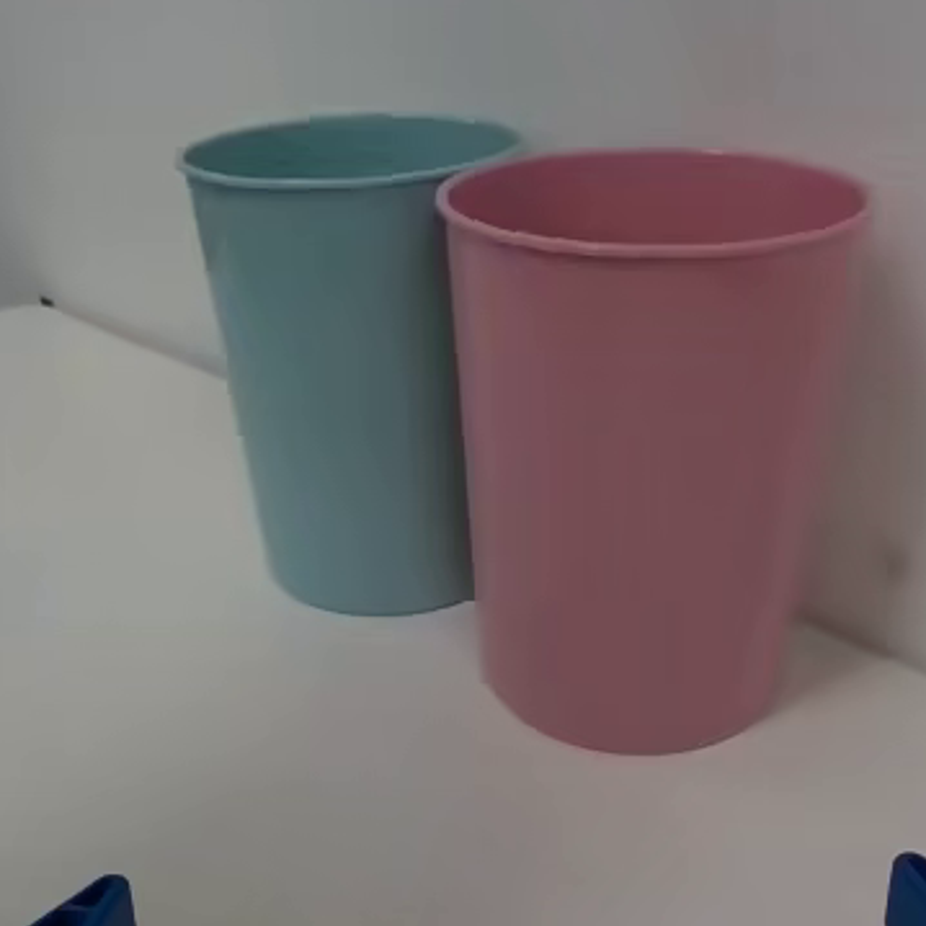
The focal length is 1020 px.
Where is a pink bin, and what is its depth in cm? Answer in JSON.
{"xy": [646, 398], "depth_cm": 35.1}
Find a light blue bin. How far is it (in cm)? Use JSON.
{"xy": [328, 277], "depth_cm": 43.2}
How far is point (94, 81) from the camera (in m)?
0.765
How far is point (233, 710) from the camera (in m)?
0.477
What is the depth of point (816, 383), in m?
0.371
